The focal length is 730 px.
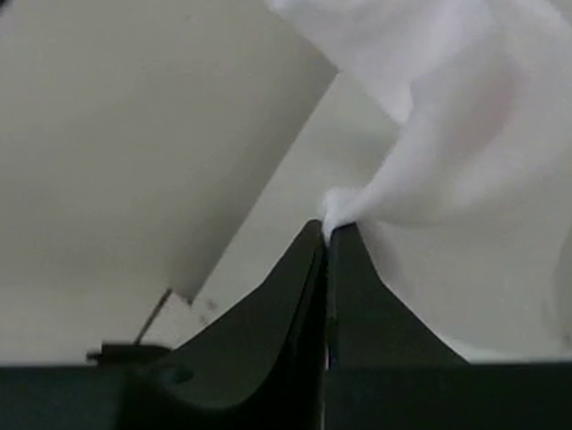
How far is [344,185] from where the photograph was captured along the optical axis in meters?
0.72

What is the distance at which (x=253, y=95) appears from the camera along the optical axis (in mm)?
895

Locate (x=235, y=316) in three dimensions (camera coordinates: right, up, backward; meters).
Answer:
(-0.006, -0.013, -0.099)

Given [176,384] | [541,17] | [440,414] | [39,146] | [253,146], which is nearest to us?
[440,414]

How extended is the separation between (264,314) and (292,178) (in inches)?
28.49

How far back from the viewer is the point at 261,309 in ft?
0.33

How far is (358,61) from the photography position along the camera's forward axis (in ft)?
1.01

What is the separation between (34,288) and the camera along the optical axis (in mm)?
838

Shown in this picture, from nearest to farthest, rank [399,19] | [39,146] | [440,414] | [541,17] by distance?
[440,414] → [541,17] → [399,19] → [39,146]

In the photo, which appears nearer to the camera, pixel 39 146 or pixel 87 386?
pixel 87 386

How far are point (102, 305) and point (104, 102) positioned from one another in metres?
0.24

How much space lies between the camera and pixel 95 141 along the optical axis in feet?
2.71

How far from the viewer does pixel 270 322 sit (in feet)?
0.31

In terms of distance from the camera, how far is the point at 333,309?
9.8 cm

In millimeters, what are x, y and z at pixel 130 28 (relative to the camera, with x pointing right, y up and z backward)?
(-173, 208, -812)

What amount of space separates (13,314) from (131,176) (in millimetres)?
194

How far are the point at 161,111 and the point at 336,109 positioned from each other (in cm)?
20.5

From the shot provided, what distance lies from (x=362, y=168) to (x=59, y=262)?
364 mm

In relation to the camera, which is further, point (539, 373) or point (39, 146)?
point (39, 146)

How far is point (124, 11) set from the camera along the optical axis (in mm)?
805

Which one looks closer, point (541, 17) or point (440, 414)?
point (440, 414)

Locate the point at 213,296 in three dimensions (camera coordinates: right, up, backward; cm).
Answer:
(-7.8, -8.8, -82.5)

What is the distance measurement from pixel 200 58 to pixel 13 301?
339mm
